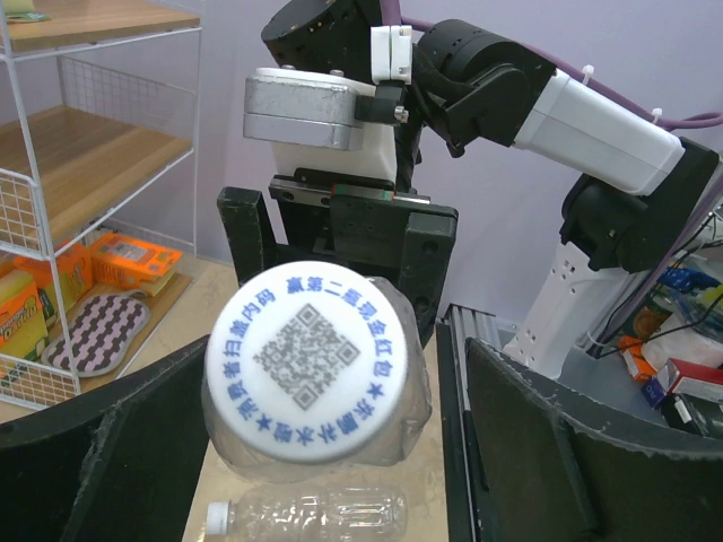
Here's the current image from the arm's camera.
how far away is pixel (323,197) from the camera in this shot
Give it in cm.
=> 21.6 centimeters.
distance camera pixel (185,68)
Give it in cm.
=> 68.8 centimeters.
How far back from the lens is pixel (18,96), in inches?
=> 12.3 inches.
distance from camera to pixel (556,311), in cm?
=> 50.0 centimeters.
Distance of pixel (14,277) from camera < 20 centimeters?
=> No.
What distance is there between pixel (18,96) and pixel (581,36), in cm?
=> 67.2 centimeters.
